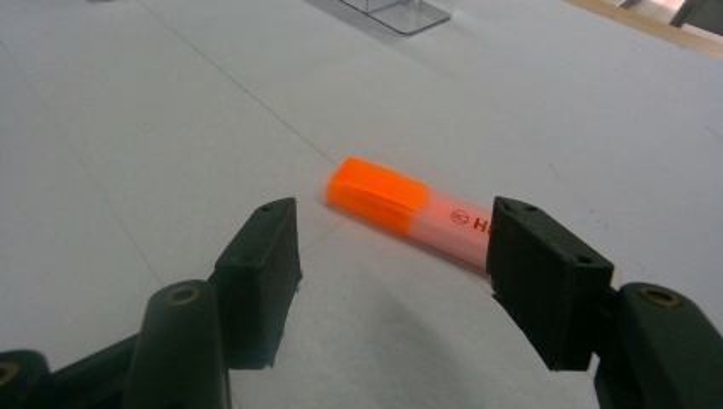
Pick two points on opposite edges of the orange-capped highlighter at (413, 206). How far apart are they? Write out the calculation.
Physical size ~ 2.3 cm
Edge pixels: (402, 234), (423, 184)
Size in the image = sqrt((423 - 402)**2 + (234 - 184)**2) = 54 px
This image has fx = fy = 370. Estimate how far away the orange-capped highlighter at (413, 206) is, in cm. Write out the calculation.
Distance from the camera = focal length * physical size / size in the image = 370 * 2.3 / 54 = 15.8 cm
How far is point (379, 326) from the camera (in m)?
0.136
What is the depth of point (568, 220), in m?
0.174
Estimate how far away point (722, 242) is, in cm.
17.2
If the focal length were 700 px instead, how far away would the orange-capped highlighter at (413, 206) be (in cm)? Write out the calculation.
Distance from the camera = focal length * physical size / size in the image = 700 * 2.3 / 54 = 29.8 cm
